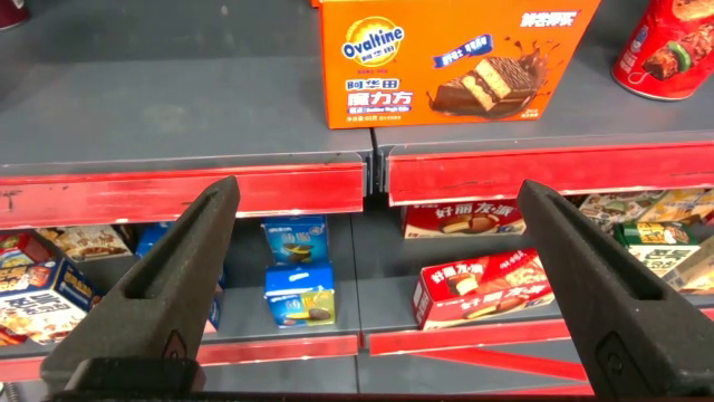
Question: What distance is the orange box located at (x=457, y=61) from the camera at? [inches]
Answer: I'd say 10.3 inches.

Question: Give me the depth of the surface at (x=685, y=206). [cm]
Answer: Approximately 59.9 centimeters.

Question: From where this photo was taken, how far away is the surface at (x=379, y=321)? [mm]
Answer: 571 millimeters.

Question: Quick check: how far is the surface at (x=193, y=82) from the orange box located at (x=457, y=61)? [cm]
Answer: My estimate is 23.6 centimeters.

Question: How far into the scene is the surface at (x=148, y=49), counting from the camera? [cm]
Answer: About 36.7 centimeters from the camera.

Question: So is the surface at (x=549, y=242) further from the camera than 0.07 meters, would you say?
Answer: Yes.

